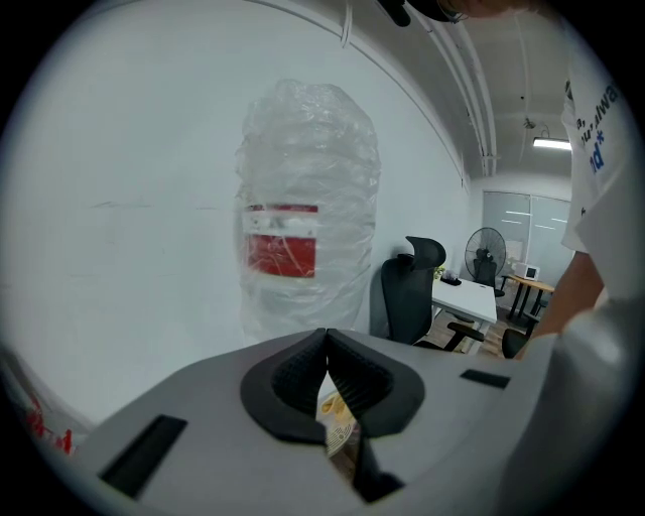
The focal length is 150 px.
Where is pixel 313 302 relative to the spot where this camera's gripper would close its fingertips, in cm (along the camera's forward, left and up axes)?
(9.3, 2.0, -1.2)

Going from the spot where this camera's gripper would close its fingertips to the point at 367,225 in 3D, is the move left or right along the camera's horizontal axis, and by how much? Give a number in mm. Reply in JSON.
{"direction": "right", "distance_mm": 57}

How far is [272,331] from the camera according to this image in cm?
21.8

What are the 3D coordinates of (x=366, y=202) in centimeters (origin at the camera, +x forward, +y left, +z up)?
(19.6, -6.0, 7.3)

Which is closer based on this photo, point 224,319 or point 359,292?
point 359,292

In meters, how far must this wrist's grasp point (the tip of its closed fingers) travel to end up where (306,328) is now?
0.126

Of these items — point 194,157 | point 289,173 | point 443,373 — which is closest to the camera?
point 443,373

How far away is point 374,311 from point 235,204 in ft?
2.420

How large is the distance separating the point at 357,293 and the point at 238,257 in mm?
291

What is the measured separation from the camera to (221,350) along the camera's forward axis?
348 millimetres

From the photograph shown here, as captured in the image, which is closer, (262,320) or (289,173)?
(289,173)

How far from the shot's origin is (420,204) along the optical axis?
0.829 meters

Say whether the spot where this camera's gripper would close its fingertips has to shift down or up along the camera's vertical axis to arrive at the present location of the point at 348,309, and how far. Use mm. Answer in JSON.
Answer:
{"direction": "down", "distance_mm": 36}

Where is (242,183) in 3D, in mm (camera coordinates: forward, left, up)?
(191, 115, 103)

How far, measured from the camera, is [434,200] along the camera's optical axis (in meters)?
0.972

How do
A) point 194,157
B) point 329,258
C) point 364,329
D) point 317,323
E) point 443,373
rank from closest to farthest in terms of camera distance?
point 443,373, point 329,258, point 317,323, point 194,157, point 364,329

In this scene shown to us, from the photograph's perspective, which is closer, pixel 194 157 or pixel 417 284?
pixel 194 157

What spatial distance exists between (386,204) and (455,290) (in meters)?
0.924

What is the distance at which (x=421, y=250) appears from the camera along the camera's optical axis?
2.024ft

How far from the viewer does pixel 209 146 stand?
0.841 feet

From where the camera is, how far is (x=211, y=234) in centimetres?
30.3

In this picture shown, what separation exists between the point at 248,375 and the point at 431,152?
146.5cm

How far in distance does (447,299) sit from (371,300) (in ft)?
1.834

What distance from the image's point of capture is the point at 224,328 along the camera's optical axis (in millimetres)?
348

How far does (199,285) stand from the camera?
0.302 metres

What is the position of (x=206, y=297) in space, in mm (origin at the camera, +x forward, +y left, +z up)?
(315, 288, -104)

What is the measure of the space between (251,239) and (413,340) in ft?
3.068
